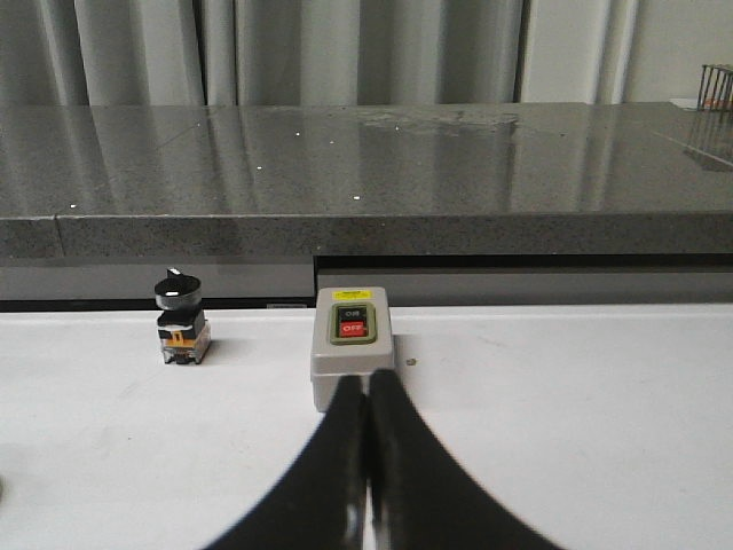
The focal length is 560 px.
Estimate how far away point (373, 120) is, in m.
0.947
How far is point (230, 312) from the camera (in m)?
0.544
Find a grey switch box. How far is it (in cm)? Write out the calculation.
Location: (352, 331)
Opposite edges: (312, 349), (393, 347)
Span in the image = √((393 - 312)² + (349 - 347)²) = 81 px
Actual span ≈ 5.7 cm
Distance from the camera = focal length × actual span / span in the image = 560 × 5.7 / 81 = 39.4 cm
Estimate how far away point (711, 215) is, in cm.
51.4
